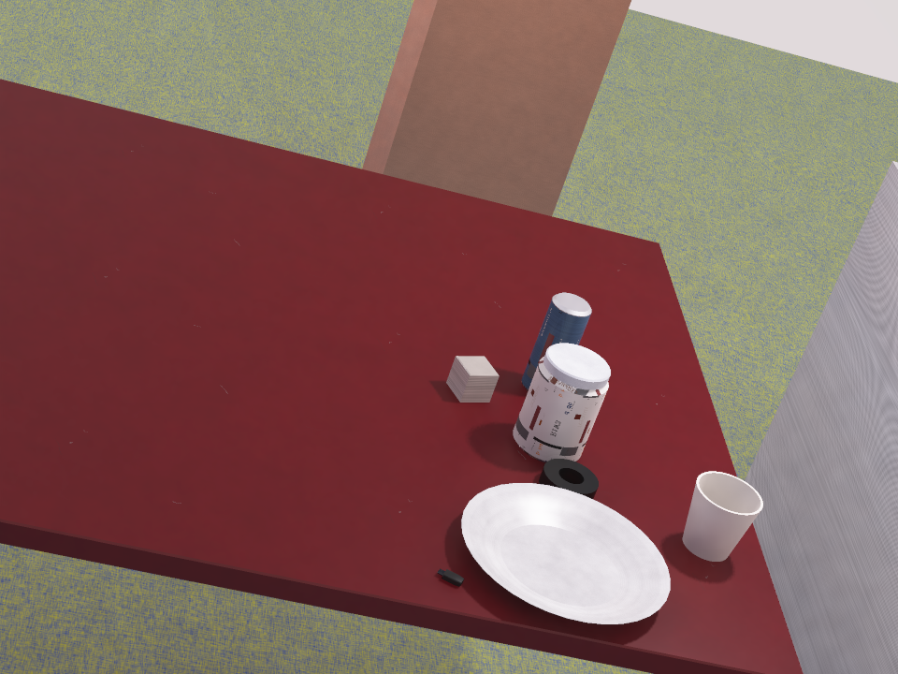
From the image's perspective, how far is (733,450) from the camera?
13.440 ft

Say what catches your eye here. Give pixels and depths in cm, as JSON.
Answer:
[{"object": "cup", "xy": [719, 515], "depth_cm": 213.0}, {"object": "plate", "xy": [566, 553], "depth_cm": 208.9}]

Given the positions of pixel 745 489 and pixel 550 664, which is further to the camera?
pixel 550 664

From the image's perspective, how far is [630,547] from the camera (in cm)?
212.0

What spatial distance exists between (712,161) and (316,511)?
373.6 centimetres

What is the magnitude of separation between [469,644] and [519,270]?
84.3 centimetres

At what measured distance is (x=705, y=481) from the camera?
218.7cm

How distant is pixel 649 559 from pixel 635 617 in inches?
4.90

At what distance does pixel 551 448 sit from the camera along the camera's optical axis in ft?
7.32

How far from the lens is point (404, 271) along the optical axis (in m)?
2.57

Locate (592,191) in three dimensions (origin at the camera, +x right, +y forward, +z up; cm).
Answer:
(39.7, 509.8, 40.2)

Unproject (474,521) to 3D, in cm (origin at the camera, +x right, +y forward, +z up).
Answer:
(2.9, 206.3, -20.7)

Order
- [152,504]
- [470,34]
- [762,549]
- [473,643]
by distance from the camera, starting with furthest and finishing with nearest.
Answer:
[470,34] > [473,643] > [762,549] > [152,504]

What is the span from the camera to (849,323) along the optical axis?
2.89 metres

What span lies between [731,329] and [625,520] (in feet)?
8.31

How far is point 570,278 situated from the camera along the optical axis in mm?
2705

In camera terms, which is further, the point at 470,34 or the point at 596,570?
the point at 470,34

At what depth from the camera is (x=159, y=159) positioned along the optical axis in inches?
103.74
